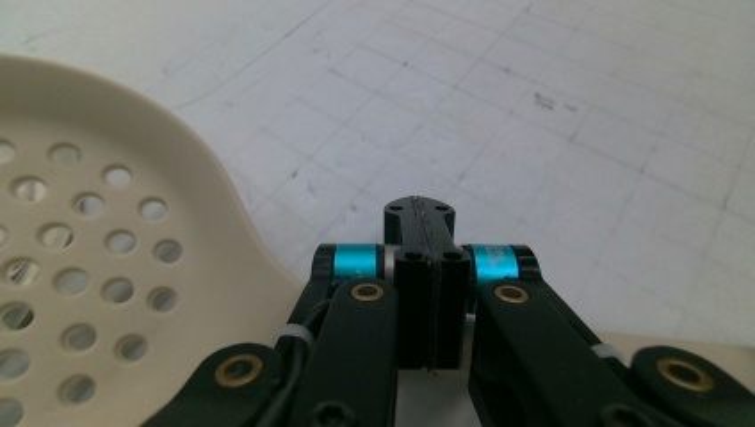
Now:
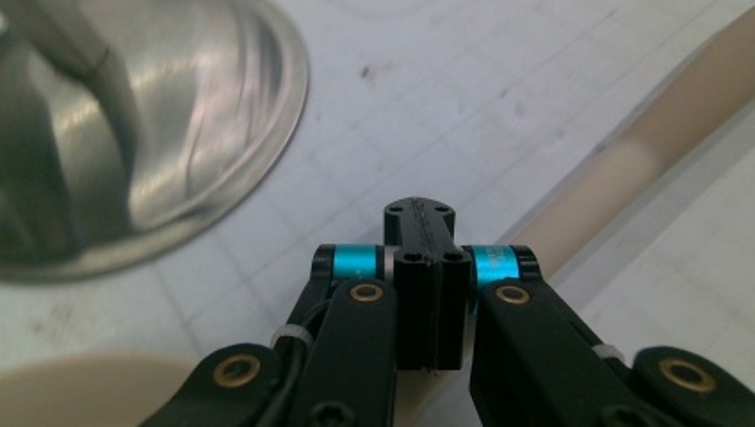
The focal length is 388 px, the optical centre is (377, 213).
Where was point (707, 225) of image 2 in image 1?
hidden
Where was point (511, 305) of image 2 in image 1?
on the gripper
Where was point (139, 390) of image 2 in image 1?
out of view
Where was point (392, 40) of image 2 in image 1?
hidden
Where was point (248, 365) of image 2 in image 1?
on the gripper
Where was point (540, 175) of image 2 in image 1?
hidden
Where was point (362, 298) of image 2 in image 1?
on the gripper
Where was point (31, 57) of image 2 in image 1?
out of view
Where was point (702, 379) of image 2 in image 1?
on the gripper
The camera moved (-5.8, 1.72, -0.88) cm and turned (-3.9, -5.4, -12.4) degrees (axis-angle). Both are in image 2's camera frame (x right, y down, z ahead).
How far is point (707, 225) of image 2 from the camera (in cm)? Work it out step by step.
Same point in image 1: hidden, so can't triangulate
Depth ≈ 11.6 cm
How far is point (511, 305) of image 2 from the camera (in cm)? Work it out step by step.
Same point in image 1: it moves with the camera, so can't triangulate
Depth ≈ 6.5 cm
